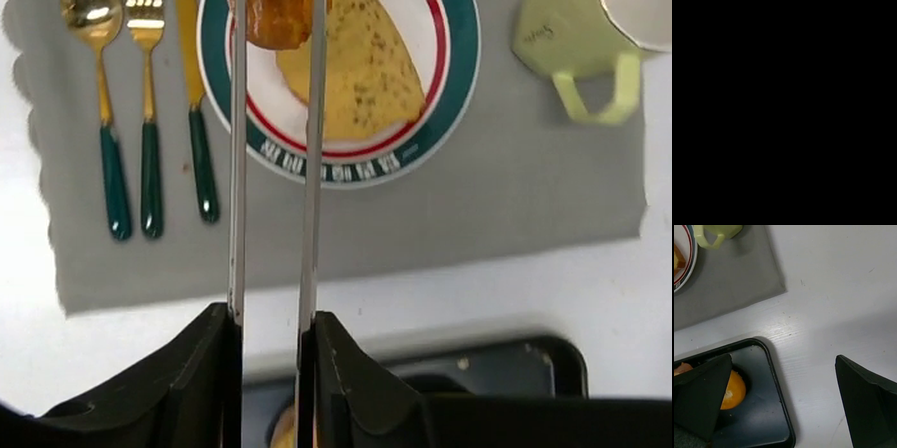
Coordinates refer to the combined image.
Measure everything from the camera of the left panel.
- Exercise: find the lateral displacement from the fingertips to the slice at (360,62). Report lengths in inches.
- Right 2.0 in
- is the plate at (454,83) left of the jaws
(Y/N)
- N
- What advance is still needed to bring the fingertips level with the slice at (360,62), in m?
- 0.241 m
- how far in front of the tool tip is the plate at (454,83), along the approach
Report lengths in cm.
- 25.0 cm
